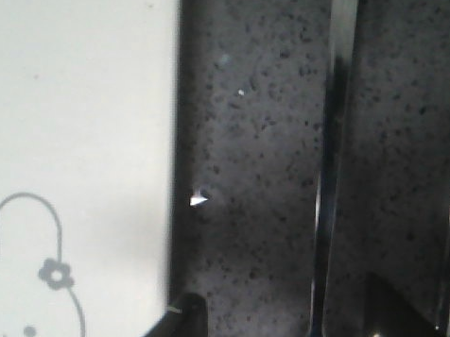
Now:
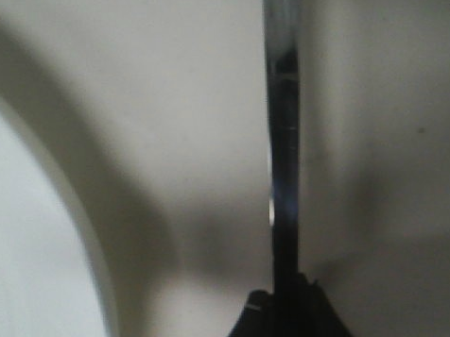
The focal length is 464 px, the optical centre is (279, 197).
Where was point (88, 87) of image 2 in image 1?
out of view
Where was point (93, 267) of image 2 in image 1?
out of view
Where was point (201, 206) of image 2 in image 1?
out of view
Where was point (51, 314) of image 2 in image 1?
out of view
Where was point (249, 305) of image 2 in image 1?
on the gripper
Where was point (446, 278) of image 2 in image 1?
out of view
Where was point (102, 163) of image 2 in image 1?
out of view
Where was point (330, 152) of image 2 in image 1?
out of view
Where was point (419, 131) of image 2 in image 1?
out of view
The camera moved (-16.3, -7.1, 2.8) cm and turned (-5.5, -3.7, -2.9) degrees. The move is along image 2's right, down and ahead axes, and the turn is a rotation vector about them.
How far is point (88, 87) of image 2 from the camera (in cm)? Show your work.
Same point in image 1: out of view, so can't triangulate
Depth by eye ≈ 12.3 cm
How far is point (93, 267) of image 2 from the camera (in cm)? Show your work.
Same point in image 1: out of view, so can't triangulate
Depth by eye ≈ 13.0 cm
